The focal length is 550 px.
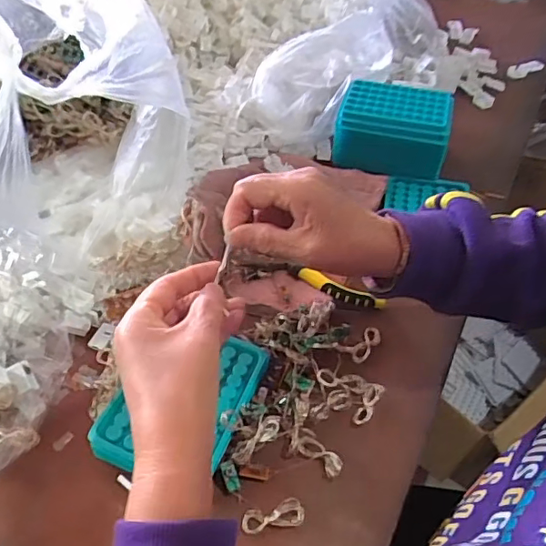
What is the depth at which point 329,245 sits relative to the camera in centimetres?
35.3

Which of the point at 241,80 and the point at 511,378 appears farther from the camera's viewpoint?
the point at 511,378

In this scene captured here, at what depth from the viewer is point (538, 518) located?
285mm

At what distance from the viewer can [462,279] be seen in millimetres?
398

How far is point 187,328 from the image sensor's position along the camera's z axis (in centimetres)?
31.2

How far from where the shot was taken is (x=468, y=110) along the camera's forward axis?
2.640 ft

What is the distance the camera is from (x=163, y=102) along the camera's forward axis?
18.60 inches

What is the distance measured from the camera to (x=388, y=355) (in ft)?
1.662

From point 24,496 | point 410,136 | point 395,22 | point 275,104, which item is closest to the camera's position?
point 24,496

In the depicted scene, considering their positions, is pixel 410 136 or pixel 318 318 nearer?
pixel 318 318

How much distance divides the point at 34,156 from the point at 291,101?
1.093ft

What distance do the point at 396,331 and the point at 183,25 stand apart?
1.906 ft

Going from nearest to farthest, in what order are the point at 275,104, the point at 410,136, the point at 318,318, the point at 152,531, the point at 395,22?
the point at 152,531 < the point at 318,318 < the point at 410,136 < the point at 275,104 < the point at 395,22

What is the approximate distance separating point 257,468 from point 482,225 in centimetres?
24.8

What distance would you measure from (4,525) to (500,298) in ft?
1.335

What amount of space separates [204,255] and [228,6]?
550mm

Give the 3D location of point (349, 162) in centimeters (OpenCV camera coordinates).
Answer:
(9.6, -13.7, 68.2)

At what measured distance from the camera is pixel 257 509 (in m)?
0.411

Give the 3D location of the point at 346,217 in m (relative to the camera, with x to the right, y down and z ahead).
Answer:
(0.048, -0.037, 0.360)

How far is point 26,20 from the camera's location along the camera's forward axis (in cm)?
48.9

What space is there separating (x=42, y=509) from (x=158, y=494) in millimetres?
199

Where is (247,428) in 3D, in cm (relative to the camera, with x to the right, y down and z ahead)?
(-2.1, 12.3, 43.4)

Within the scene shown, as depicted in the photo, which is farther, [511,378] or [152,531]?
[511,378]
